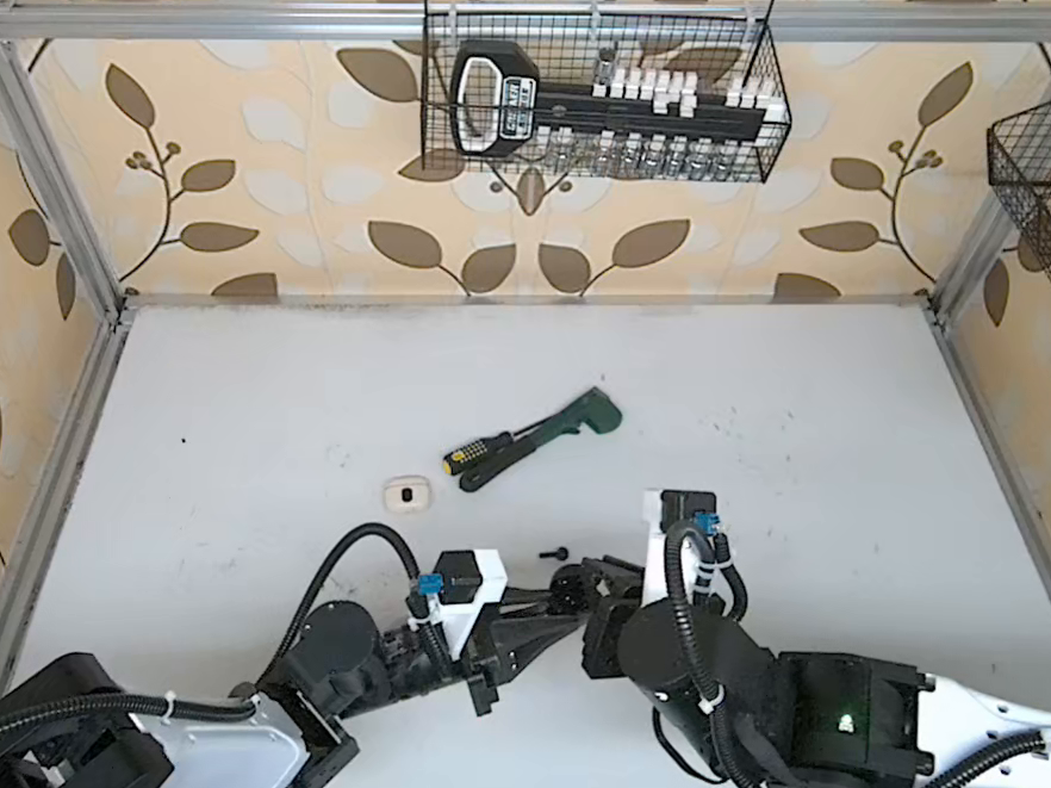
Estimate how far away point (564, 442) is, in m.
1.076
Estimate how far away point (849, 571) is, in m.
0.970
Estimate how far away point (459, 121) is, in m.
0.867
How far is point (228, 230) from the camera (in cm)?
118.3
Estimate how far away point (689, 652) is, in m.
0.467
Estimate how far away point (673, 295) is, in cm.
124.8
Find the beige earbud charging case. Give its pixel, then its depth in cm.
(400, 495), 100.3 cm
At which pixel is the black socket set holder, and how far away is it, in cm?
(501, 103), 84.9 cm
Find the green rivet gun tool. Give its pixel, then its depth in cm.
(477, 461), 103.8 cm
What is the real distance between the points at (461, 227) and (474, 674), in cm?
65.6
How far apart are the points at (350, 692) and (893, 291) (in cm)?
98.7
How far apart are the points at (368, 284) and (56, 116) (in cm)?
43.8
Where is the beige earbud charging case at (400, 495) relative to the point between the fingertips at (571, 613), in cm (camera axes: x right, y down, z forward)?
-16.4, -6.5, 27.6
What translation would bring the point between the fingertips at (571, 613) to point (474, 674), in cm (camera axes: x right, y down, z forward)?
-8.0, 3.3, -5.4
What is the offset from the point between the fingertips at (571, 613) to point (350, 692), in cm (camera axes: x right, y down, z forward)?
-17.2, 3.9, -7.6
